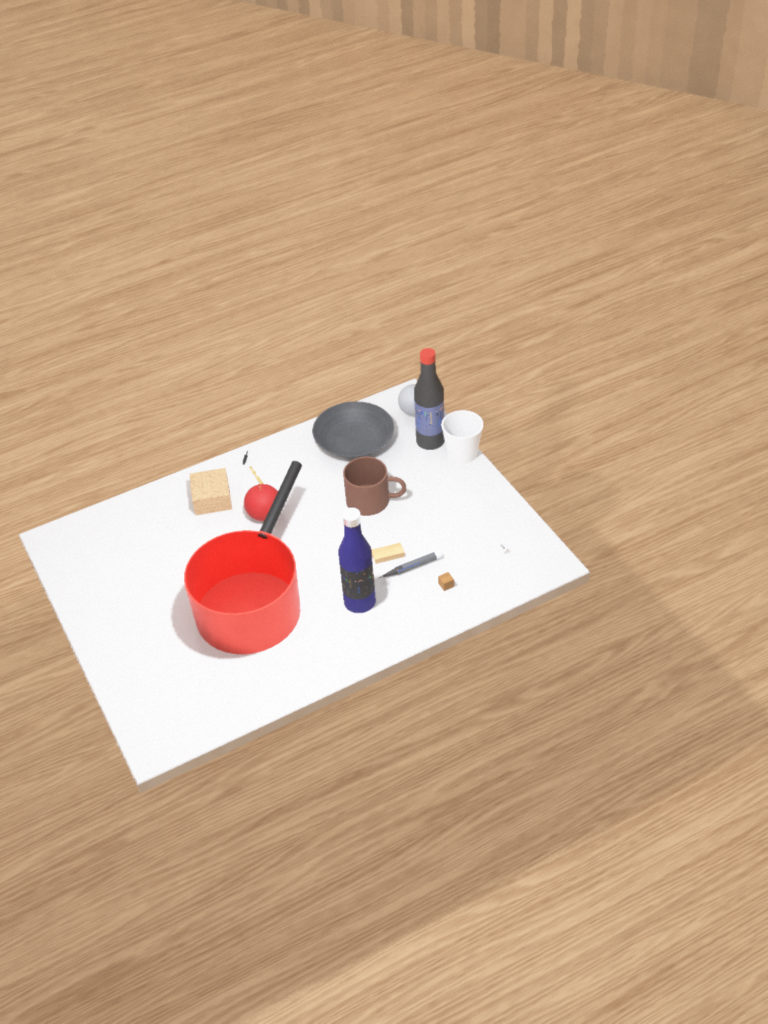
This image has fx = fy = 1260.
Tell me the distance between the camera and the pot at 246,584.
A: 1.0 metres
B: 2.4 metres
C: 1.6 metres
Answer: B
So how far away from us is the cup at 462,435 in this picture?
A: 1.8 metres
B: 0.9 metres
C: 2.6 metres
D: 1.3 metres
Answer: C
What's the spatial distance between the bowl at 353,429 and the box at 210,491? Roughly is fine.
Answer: 0.3 metres
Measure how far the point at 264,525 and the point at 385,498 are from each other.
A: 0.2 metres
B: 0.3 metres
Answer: B
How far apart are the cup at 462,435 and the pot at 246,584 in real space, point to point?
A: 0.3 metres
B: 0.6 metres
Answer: B
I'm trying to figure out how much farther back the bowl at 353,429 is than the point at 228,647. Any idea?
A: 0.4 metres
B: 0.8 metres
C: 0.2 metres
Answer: A
